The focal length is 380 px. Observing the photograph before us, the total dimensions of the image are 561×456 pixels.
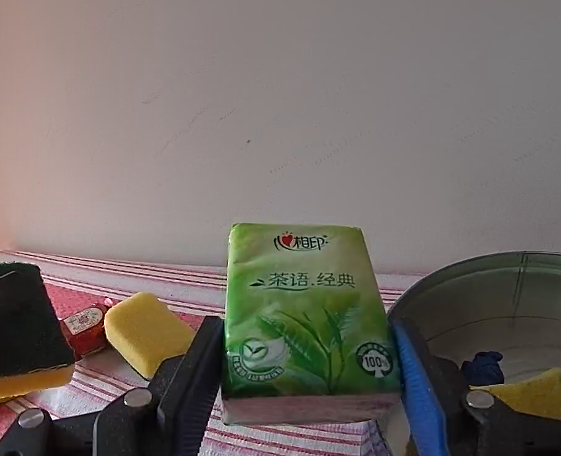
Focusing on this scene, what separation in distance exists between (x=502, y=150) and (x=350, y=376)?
31.4 cm

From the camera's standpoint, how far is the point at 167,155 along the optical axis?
1.401 feet

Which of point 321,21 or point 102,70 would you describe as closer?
point 321,21

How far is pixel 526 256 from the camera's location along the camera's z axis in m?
0.261

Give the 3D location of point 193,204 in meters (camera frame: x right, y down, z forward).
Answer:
(-0.104, -0.027, 0.442)

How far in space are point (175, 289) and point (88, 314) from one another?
4.74 inches

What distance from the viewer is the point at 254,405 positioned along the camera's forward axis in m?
0.099

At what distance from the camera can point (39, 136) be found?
47.9cm

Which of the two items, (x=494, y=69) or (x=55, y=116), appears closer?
(x=494, y=69)

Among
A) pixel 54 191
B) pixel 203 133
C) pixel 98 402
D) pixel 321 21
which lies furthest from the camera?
pixel 54 191

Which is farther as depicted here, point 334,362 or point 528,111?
point 528,111

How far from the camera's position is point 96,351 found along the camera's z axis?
31.0 centimetres

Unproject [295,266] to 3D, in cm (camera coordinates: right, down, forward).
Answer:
(0.5, 1.3, 12.9)

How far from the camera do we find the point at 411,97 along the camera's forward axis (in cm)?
32.4

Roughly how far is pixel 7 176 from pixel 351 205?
0.570m

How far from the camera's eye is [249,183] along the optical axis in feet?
1.343

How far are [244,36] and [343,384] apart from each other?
34.6cm

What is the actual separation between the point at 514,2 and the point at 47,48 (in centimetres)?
57.1

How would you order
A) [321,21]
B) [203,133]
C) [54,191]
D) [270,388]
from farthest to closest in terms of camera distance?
[54,191] > [203,133] > [321,21] > [270,388]

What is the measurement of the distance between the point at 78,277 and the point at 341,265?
445mm

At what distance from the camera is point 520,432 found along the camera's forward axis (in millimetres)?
60

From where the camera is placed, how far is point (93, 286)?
437 mm

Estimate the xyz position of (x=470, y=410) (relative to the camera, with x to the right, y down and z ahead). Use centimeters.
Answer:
(4.2, 4.2, 7.1)
